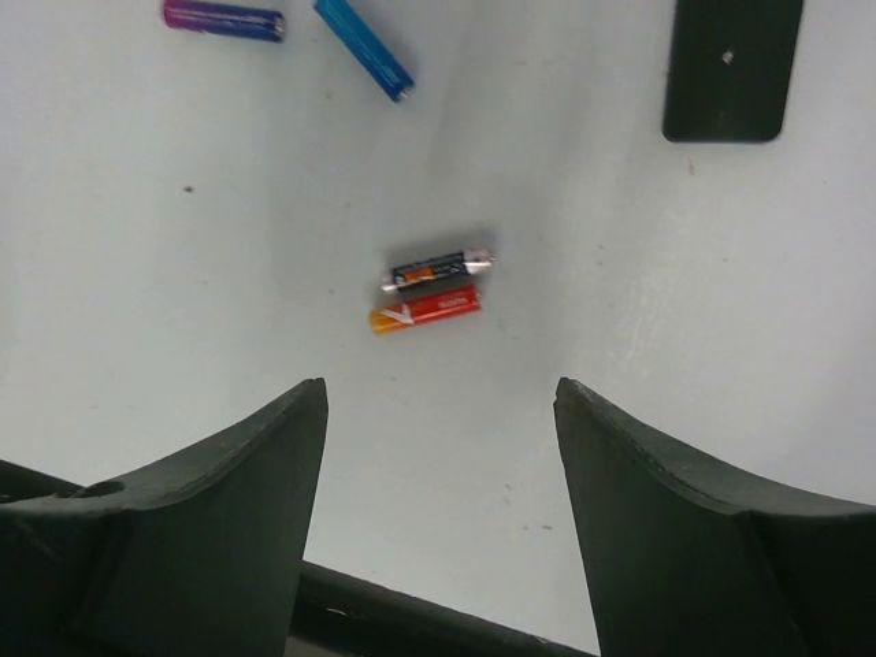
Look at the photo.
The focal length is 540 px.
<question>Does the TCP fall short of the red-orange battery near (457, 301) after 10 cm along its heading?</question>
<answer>nope</answer>
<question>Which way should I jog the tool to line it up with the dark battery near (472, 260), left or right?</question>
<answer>Going by the photo, right.</answer>
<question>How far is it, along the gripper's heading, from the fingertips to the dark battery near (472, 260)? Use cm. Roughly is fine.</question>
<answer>That'd be 6 cm.</answer>
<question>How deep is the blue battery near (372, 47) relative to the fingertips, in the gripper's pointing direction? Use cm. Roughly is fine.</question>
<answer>11 cm from the fingertips.</answer>
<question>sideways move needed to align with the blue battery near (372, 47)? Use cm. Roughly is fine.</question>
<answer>About 2 cm left.</answer>
